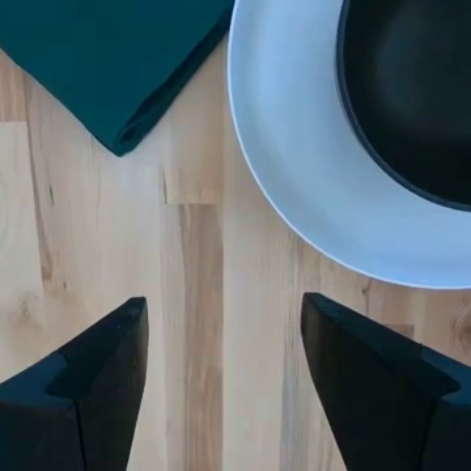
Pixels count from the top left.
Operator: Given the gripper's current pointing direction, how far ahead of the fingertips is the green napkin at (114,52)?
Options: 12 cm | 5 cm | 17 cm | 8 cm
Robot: 17 cm
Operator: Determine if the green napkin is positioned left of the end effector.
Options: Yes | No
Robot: Yes
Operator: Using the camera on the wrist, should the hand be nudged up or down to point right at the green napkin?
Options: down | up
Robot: up
